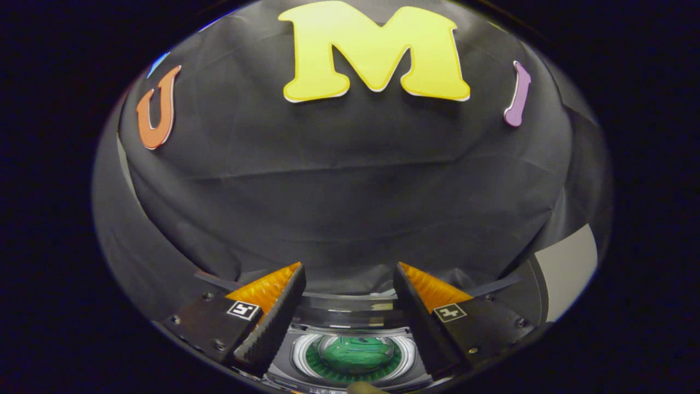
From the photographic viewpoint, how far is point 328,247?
0.552 meters

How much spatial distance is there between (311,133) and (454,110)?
0.298m

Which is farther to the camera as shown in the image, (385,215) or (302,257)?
(302,257)

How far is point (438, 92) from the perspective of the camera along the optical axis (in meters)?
0.244

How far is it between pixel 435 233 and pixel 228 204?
654mm

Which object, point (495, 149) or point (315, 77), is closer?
point (315, 77)

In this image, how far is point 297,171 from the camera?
35.8cm

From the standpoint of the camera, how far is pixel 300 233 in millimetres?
500

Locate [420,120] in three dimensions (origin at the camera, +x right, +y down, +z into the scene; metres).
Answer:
(0.129, -0.175, 0.296)

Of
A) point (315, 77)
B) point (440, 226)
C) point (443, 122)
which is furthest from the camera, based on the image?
point (440, 226)

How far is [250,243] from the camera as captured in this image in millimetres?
541

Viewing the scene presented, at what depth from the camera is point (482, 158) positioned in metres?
0.361

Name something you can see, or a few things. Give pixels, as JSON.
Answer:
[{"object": "washing machine", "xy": [350, 337]}]

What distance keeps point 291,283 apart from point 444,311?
0.102 metres

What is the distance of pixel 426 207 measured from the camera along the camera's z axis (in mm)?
458

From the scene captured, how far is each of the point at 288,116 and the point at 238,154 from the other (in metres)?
0.150

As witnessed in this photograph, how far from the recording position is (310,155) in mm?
336

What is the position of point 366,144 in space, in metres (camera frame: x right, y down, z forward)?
(0.023, -0.120, 0.328)
